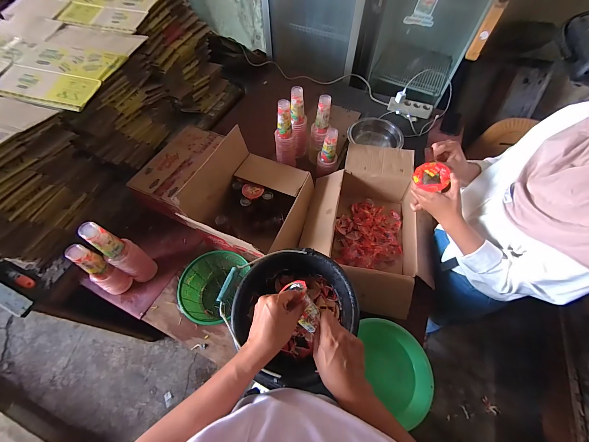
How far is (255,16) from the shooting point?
171.4 cm

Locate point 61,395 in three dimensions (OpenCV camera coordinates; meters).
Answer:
(-1.094, 0.818, 1.183)

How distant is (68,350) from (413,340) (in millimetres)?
1591

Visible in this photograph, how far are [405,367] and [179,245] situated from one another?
0.771 metres

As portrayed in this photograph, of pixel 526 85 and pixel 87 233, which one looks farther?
pixel 526 85

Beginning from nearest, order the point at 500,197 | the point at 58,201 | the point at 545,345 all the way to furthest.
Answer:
the point at 500,197, the point at 58,201, the point at 545,345

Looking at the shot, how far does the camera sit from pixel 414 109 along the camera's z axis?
1.184 m

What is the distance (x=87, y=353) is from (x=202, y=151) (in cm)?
120.3

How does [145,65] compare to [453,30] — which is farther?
[453,30]

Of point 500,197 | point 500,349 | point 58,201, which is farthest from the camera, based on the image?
point 500,349

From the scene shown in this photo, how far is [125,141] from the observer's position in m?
0.884

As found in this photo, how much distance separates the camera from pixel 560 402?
1013 millimetres

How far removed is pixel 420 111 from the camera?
1.180m

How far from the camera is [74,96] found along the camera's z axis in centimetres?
70.7

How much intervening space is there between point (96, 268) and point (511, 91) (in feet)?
6.830

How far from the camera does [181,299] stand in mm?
674

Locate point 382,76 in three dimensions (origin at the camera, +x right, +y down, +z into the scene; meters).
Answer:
(0.513, -0.844, 1.469)

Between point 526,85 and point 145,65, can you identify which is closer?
point 145,65

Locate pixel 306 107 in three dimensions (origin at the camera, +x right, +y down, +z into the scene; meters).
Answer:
(0.069, -0.642, 1.422)

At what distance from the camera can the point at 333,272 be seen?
1.984ft

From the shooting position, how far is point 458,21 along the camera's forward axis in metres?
1.347

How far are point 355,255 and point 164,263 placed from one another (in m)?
0.624

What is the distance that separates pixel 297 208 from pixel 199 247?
36.0cm
